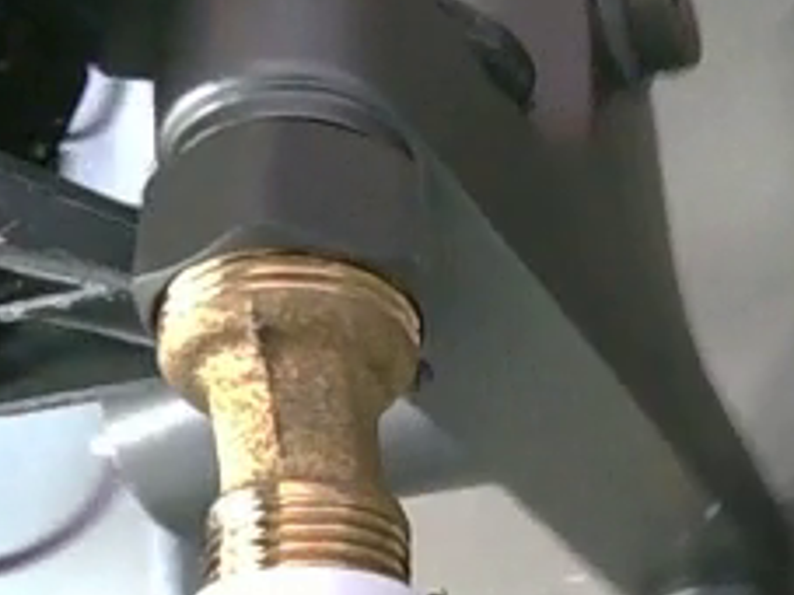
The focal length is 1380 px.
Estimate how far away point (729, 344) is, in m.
0.287
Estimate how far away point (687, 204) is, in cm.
30.4
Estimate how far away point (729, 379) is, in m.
0.286
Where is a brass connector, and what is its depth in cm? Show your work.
Position in the image: (288, 344)
Edge pixels: (288, 257), (288, 561)
Span in pixels = 561 - 257 = 304 px
Actual span ≈ 2.9 cm
Depth = focal length × actual span / span in pixels = 1380 × 2.9 / 304 = 13.2 cm
